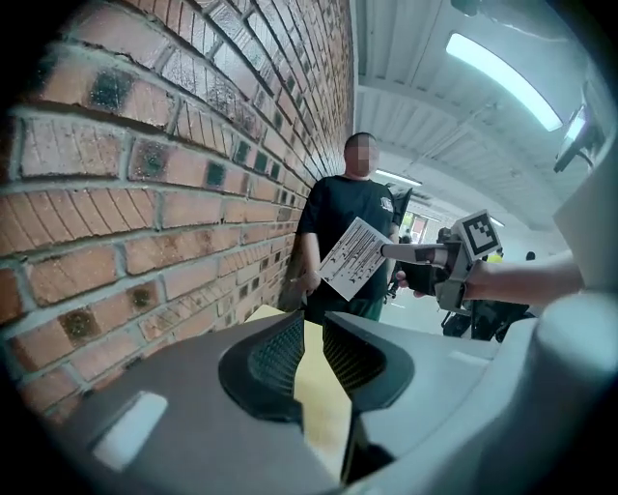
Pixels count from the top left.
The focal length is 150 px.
Seen from the camera, which is farther off, point (416,245) or the card at (354,256)?
Answer: The card at (354,256)
Can you measure the card at (354,256) to point (416,245)? No need to be exact.
Answer: 11 centimeters
Could you tell me how far apart point (215,306) and point (420,177) really are? No need to be exact.
Answer: 447 centimeters
Of the two, point (307,325) and point (382,267), which is closest to the camera?
Answer: Point (307,325)
Measure point (307,325) to point (309,157), straight line. No need to be exact.
Answer: 70 centimeters
Camera-to-point (309,157) range? No need to be exact.
Answer: 59 centimeters
Point (382,267) is how far from point (359,299)? No need to be exact.
Answer: 20 centimeters
What depth does the camera see point (420,177) at? No need to be exact.
Answer: 304 centimeters
